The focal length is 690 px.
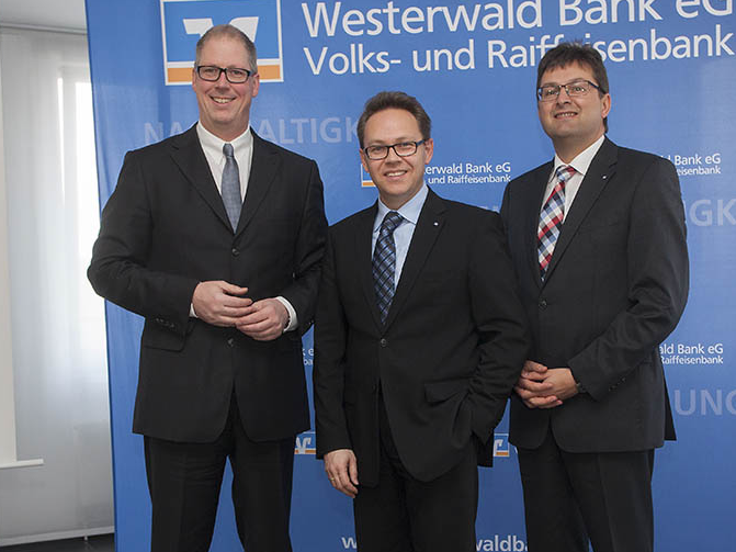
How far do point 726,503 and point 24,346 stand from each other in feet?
12.0

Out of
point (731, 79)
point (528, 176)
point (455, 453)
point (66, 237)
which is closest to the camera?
point (455, 453)

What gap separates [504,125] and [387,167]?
49.4 inches

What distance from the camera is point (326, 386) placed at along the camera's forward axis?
1875 mm

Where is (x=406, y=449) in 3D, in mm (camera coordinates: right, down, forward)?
(97, 440, 1759)

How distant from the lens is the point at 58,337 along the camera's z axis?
403 centimetres

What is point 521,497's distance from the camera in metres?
2.95

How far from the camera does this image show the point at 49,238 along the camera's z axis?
4.02 meters

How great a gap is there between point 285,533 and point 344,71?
6.04 ft

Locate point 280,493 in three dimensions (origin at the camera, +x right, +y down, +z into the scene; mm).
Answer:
(-249, 615, 1959)

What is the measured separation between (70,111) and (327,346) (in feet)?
9.58

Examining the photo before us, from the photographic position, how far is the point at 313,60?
2900 millimetres

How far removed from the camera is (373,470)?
1.81 metres

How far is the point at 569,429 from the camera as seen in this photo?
1833 millimetres

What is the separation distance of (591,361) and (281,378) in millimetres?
843

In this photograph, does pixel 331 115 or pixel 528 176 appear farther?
pixel 331 115

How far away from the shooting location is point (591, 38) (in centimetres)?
285

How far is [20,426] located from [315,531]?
2.06 meters

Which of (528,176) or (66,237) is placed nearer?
(528,176)

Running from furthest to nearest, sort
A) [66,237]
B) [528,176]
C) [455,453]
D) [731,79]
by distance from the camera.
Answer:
1. [66,237]
2. [731,79]
3. [528,176]
4. [455,453]

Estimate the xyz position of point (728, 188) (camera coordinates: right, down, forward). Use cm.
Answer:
(148, -36, 284)

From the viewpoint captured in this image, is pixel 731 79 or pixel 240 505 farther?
pixel 731 79

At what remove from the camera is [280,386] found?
1956 millimetres
